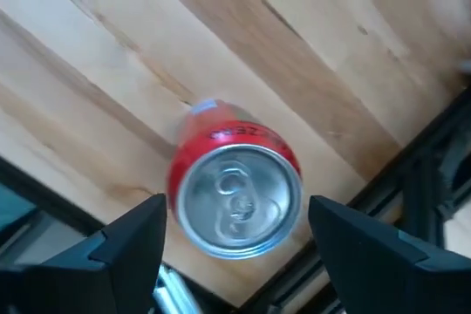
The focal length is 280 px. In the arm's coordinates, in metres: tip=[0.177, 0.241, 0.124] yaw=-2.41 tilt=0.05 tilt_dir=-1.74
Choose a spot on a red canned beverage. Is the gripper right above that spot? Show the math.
Red canned beverage: at (235, 201)
Where the gripper would land: (241, 192)
Offset right in the picture: about -0.002 m
Offset up in the picture: about -0.004 m
Picture right, in the arm's axes = (cos(yaw), sin(yaw)) = (cos(-2.41), sin(-2.41)) = (-0.744, -0.668)
Picture up, in the arm's axes = (-sin(yaw), cos(yaw)) = (0.668, -0.744)
Move = offset right * picture right + offset up * picture up = -0.002 * (-0.744, -0.668) + (-0.004) * (0.668, -0.744) = (-0.001, 0.004) m
Target = tip + move = (0.177, 0.241) + (-0.001, 0.004) = (0.176, 0.245) m
Length of the move = sqrt((-0.001)^2 + 0.004^2) = 0.004 m
Lined up (within 0.02 m)? 0.004 < 0.02, so yes
